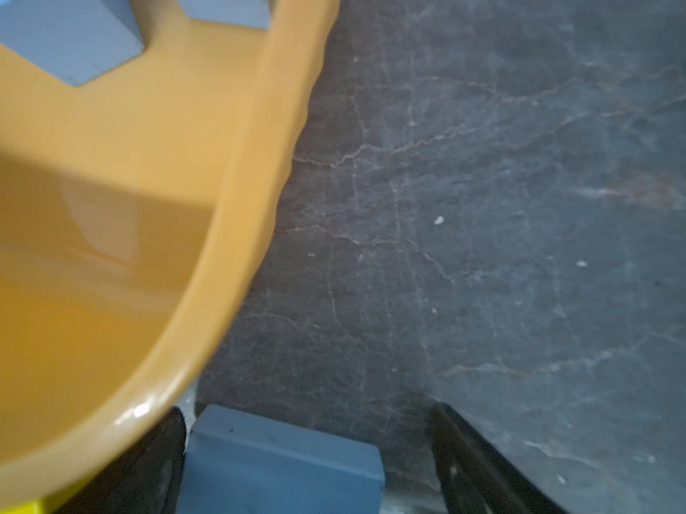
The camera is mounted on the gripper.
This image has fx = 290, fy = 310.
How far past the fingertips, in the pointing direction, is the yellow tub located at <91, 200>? about 35 mm
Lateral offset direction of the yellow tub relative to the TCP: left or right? left
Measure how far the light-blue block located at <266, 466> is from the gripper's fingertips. about 19 mm
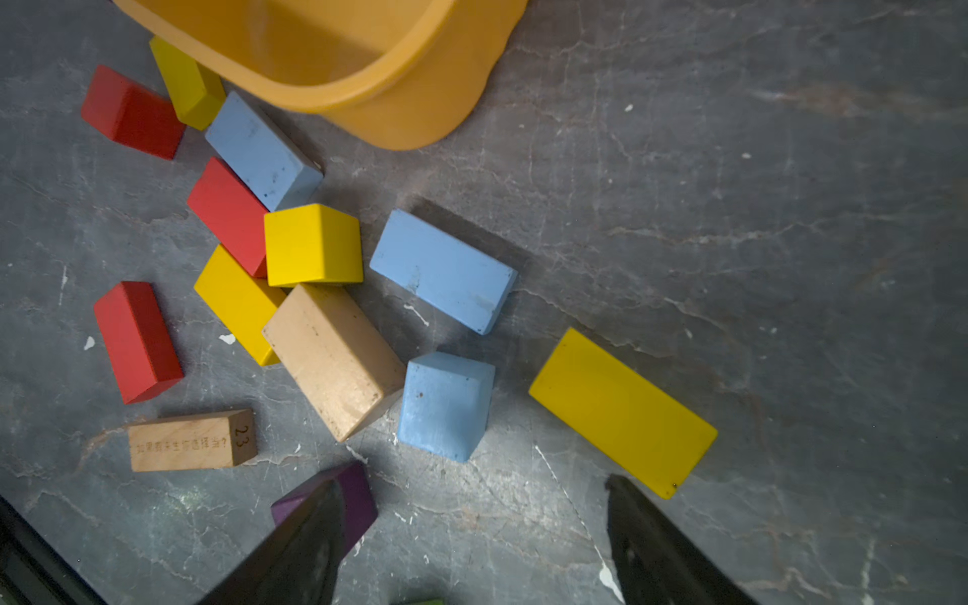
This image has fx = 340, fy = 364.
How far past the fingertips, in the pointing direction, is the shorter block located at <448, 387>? about 37 mm
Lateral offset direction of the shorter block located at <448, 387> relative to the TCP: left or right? left
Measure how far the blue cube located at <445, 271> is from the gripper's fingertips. about 79 mm
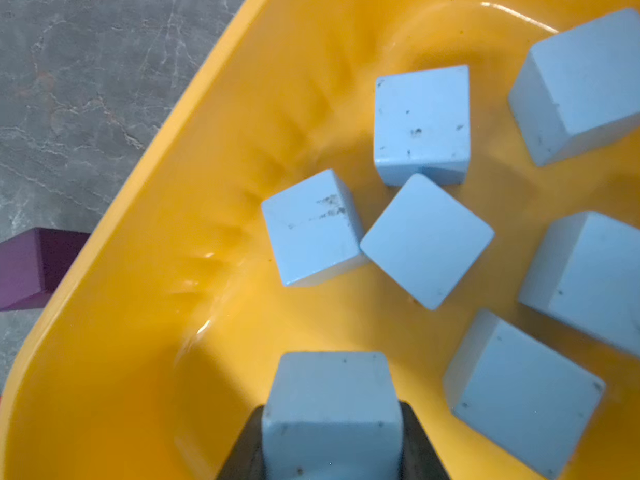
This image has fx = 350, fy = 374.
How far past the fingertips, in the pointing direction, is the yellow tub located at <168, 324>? about 48 mm
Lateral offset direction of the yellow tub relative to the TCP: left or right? left
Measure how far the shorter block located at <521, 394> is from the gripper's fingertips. about 53 mm
